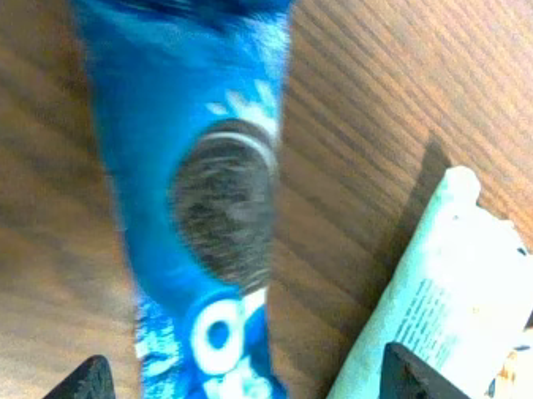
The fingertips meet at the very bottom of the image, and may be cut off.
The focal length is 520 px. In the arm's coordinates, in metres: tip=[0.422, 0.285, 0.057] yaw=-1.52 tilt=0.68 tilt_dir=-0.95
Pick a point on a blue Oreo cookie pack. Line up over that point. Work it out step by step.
Blue Oreo cookie pack: at (206, 225)
Where the gripper would land: (112, 313)
Offset right in the image ≈ 0.008 m
Offset up in the image ≈ 0.029 m
Image right, in the arm's axes = (cos(yaw), sin(yaw)) = (cos(-1.52), sin(-1.52)) = (0.051, -0.999)
Image up, in the arm's axes = (-sin(yaw), cos(yaw)) = (0.999, 0.051)
Move = offset right × image right + offset up × image up = 0.008 × (0.051, -0.999) + 0.029 × (0.999, 0.051) = (0.029, -0.007) m
New position = tip + move = (0.422, 0.285) + (0.029, -0.007) = (0.451, 0.278) m
Length of the move = √(0.029² + (-0.007)²) = 0.030 m
Already lined up (within 0.02 m)? 0.030 ≥ 0.02, so no
